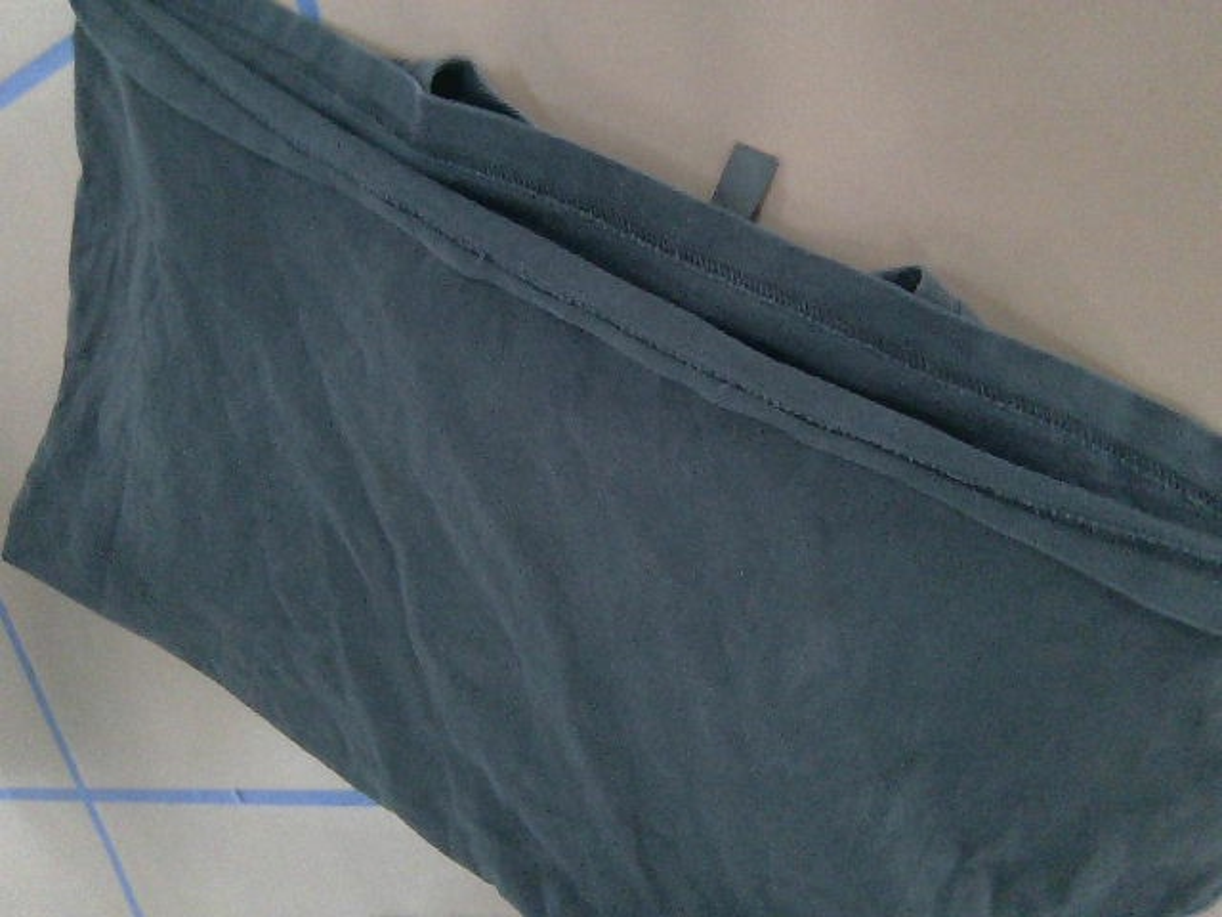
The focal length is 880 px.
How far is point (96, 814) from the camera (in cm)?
58.0
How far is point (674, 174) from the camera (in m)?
0.304
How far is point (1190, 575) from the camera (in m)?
0.278
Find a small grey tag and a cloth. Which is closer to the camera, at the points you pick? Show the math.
Small grey tag: pixel (749, 170), depth ≈ 29.1 cm
Cloth: pixel (701, 574), depth ≈ 34.3 cm
Comparison: 29.1 < 34.3
Answer: small grey tag
